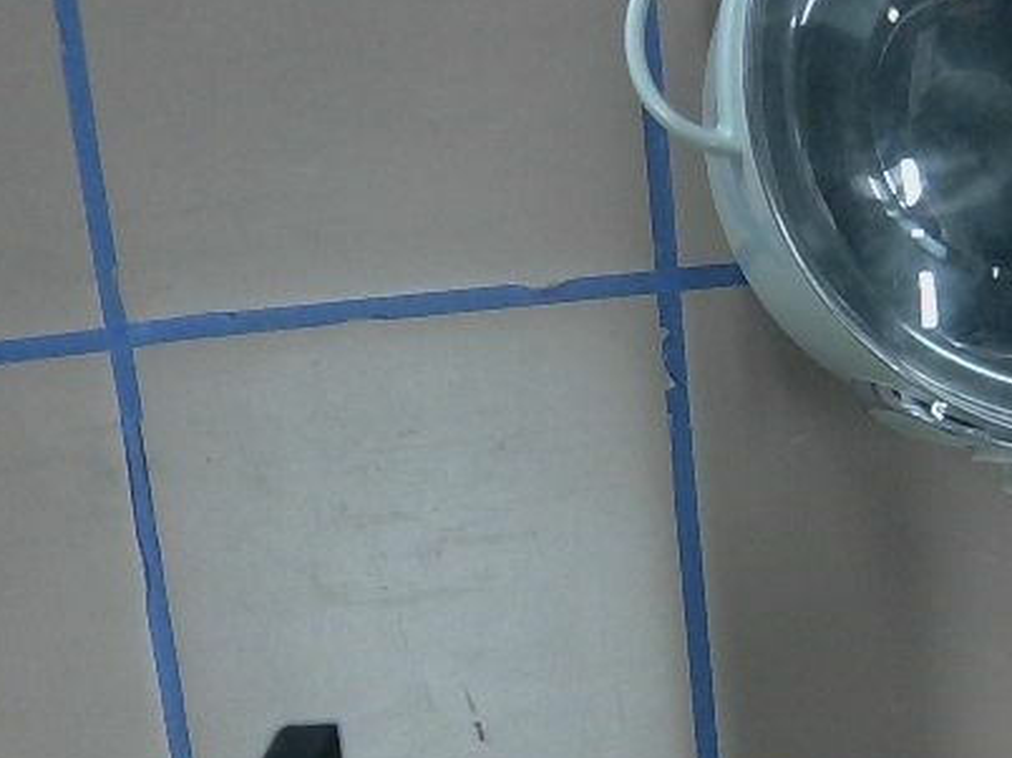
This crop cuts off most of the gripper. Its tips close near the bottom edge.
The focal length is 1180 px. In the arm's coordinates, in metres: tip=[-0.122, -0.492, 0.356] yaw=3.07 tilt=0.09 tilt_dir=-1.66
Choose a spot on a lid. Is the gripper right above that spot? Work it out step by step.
Lid: pixel (1005, 132)
Where the gripper would land: (654, 457)
Offset right in the image ~ 0.135 m
Offset up in the image ~ 0.129 m
Image right, in the arm's axes = (cos(yaw), sin(yaw)) = (cos(3.07), sin(3.07)) = (-0.997, 0.072)
Image up, in the arm's axes = (-sin(yaw), cos(yaw)) = (-0.072, -0.997)
Move = offset right * image right + offset up * image up = 0.135 * (-0.997, 0.072) + 0.129 * (-0.072, -0.997) = (-0.144, -0.119) m
Target = tip + move = (-0.122, -0.492) + (-0.144, -0.119) = (-0.266, -0.611) m
Length of the move = sqrt((-0.144)**2 + (-0.119)**2) = 0.187 m
Lined up (within 0.02 m)? 0.187 >= 0.02, so no
